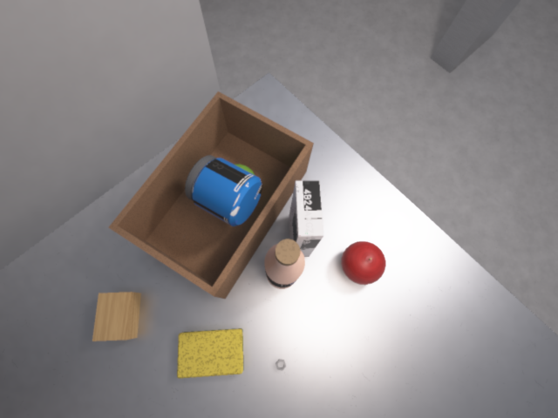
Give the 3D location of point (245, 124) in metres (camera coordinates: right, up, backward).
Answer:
(-0.064, 0.162, -0.607)

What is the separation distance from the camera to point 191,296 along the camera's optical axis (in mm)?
580

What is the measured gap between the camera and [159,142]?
108.1 centimetres

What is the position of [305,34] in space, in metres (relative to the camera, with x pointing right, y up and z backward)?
(0.150, 0.986, -1.783)

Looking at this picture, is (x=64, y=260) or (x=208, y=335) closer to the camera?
(x=208, y=335)

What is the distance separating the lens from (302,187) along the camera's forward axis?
454 millimetres

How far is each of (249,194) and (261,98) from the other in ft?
1.04

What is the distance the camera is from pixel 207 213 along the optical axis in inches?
24.62

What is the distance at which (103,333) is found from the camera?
52.0cm

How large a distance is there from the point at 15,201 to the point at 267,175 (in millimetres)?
703

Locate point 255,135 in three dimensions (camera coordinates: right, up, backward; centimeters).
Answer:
(-4.7, 14.5, -62.3)

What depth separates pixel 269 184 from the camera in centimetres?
64.7

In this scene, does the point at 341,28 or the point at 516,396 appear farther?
the point at 341,28

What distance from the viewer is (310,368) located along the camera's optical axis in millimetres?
548

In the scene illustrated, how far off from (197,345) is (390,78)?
166.8 cm

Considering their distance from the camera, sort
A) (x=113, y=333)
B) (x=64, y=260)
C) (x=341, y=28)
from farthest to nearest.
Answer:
(x=341, y=28), (x=64, y=260), (x=113, y=333)

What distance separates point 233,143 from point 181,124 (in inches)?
20.01

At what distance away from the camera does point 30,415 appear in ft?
1.70

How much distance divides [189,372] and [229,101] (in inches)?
18.42

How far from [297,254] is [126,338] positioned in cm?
34.6

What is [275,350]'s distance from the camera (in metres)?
0.56

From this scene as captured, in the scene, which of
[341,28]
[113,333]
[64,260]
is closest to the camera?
[113,333]
